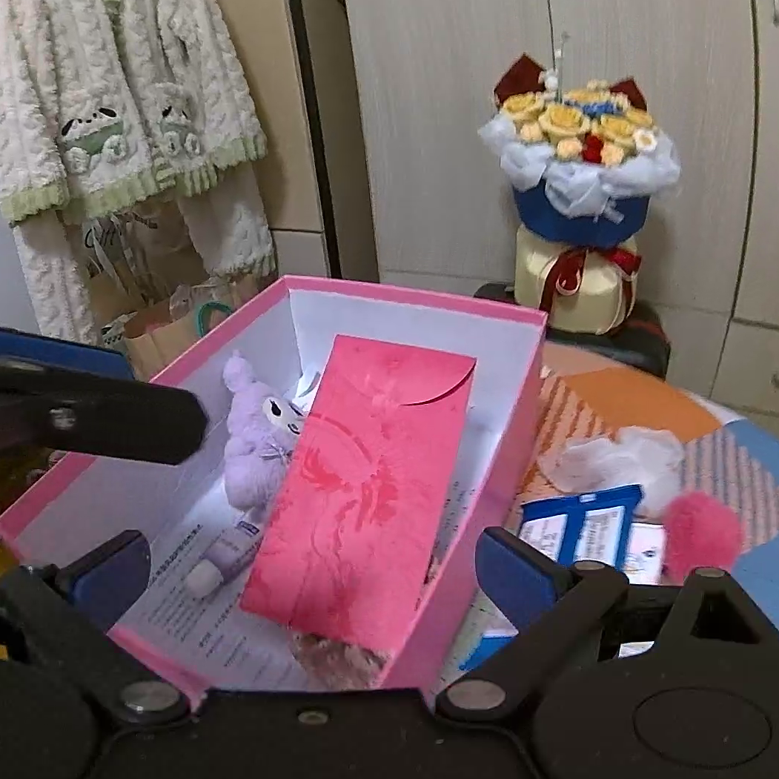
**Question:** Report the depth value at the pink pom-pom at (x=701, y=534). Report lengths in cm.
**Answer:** 25.5 cm

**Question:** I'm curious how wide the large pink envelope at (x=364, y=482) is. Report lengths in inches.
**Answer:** 3.6 in

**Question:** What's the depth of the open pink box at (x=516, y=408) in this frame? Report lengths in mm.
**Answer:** 270 mm

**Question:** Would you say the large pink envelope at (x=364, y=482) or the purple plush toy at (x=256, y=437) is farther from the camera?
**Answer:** the purple plush toy

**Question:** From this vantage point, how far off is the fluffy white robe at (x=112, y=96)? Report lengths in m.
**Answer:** 0.819 m

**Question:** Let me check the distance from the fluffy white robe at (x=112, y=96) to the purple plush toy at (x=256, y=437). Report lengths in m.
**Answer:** 0.805 m

